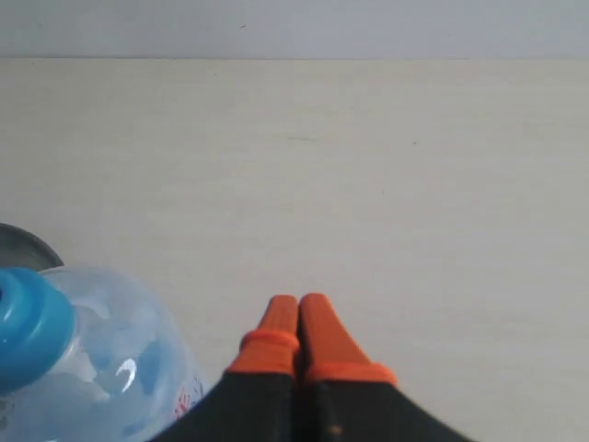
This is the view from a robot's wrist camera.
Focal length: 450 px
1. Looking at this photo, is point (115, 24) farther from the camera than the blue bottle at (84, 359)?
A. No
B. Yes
B
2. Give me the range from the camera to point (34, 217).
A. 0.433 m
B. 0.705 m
A
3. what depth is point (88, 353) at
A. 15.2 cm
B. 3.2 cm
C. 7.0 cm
A
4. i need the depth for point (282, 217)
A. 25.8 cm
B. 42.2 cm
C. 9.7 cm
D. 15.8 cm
B
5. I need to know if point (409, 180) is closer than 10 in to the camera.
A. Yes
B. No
B
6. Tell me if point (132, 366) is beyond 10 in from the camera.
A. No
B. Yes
A
